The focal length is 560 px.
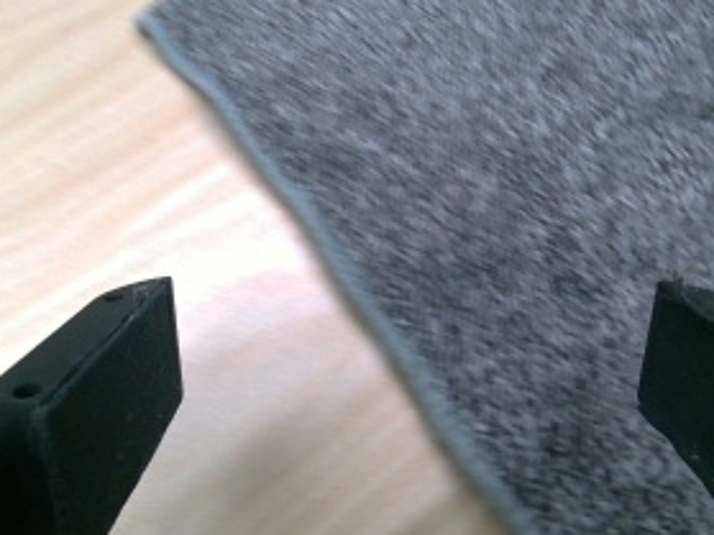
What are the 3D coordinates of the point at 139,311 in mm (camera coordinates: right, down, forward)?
(-32, 6, 82)

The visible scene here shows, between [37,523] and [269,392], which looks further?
[269,392]

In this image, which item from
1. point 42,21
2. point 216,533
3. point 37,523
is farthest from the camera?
point 42,21

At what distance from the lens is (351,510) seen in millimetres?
115

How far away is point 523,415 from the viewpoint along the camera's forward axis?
0.404 ft

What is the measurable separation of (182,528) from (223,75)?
126 millimetres

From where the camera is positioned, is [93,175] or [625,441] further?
[93,175]

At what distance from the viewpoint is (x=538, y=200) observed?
0.489 ft

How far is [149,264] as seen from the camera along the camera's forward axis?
0.462 ft

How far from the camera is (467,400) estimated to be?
4.91 inches

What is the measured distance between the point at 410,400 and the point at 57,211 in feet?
0.34

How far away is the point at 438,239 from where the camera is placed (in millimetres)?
144

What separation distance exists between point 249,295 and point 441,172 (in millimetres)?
62

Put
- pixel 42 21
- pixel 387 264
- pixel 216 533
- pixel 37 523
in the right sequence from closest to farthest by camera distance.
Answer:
pixel 37 523 < pixel 216 533 < pixel 387 264 < pixel 42 21

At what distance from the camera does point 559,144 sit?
15.8 centimetres

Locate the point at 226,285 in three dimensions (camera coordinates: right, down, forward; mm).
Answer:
(-32, 5, 138)

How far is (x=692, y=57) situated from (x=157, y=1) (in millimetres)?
173

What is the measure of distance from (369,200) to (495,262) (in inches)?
1.45

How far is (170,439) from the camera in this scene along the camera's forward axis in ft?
0.40

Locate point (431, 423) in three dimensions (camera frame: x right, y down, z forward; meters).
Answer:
(0.017, 0.035, 0.123)

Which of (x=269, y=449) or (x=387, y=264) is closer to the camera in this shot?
(x=269, y=449)

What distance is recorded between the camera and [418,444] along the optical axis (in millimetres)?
121

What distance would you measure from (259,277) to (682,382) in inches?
3.68
